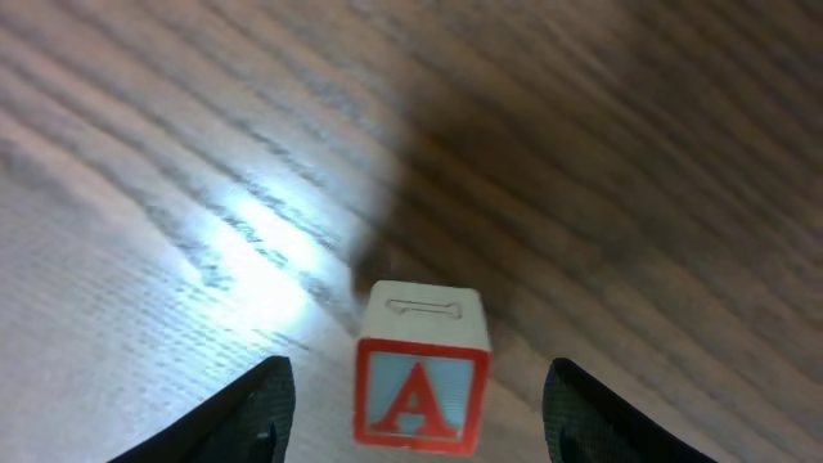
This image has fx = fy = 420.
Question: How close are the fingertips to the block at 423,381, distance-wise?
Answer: ~0.4cm

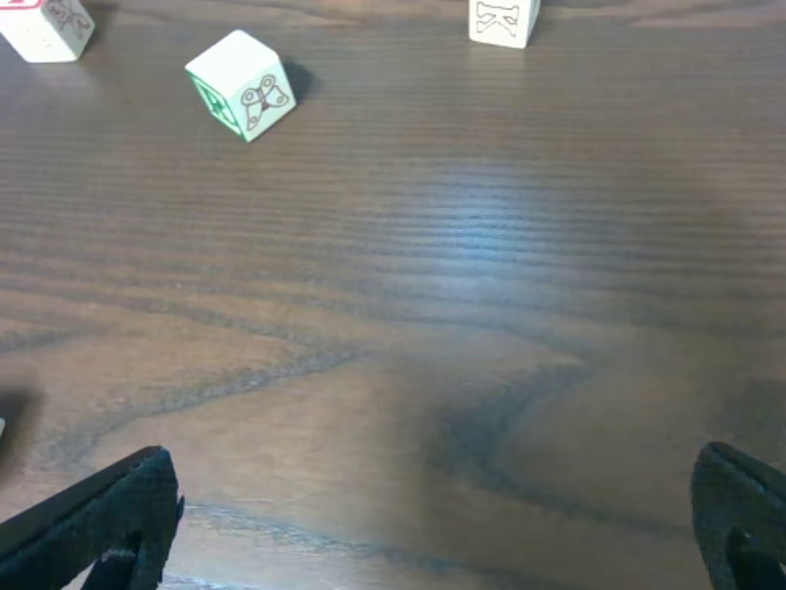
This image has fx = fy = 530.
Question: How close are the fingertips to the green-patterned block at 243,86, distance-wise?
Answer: ~19.0cm

